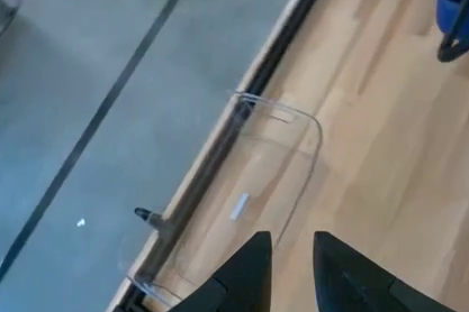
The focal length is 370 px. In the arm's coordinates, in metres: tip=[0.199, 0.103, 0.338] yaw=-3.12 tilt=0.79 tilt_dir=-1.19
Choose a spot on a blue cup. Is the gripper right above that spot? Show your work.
Blue cup: at (447, 5)
Where the gripper would land: (376, 307)
Gap right in the image ≈ 0.108 m
Gap up in the image ≈ 0.270 m
Image right, in the arm's axes = (cos(yaw), sin(yaw)) = (cos(-3.12), sin(-3.12)) = (-1.000, -0.022)
Image up, in the arm's axes = (-sin(yaw), cos(yaw)) = (0.022, -1.000)
Move = gap right * image right + gap up * image up = 0.108 * (-1.000, -0.022) + 0.270 * (0.022, -1.000) = (-0.102, -0.272) m
Target = tip + move = (0.199, 0.103) + (-0.102, -0.272) = (0.097, -0.169) m
Distance to move = sqrt((-0.102)^2 + (-0.272)^2) = 0.290 m
Lined up (within 0.02 m)? 0.290 >= 0.02, so no
